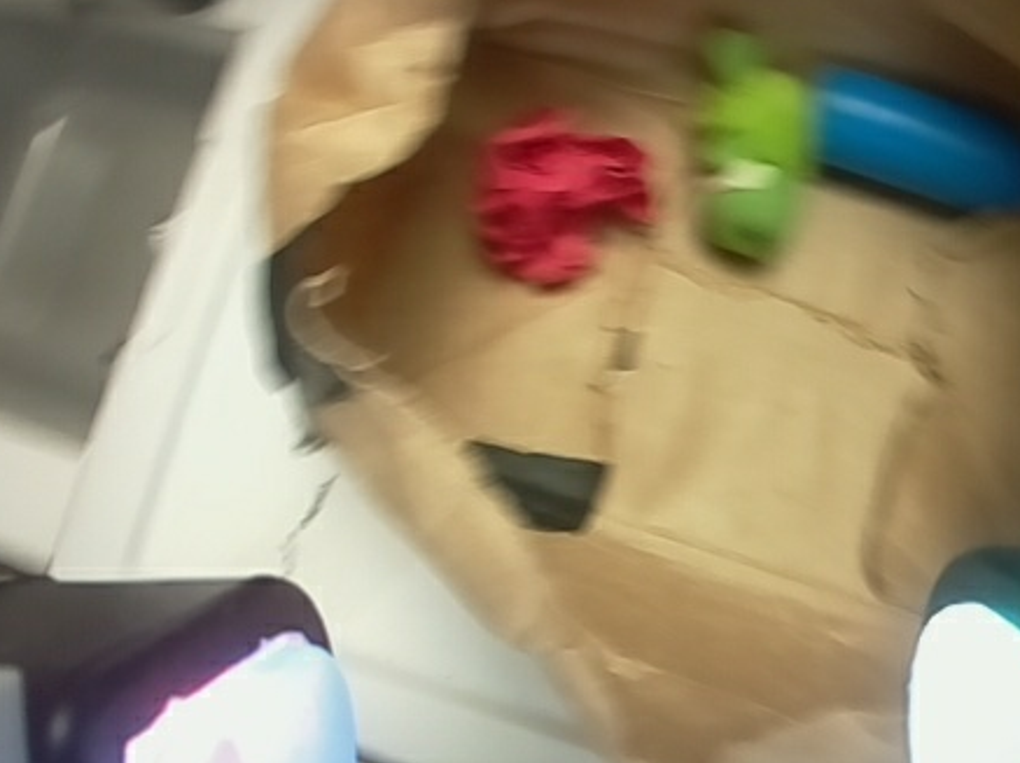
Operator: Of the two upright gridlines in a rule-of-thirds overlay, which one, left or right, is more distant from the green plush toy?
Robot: Left.
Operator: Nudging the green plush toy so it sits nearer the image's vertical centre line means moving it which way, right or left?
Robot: Left.
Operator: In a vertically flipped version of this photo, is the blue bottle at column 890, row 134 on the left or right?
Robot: Right.
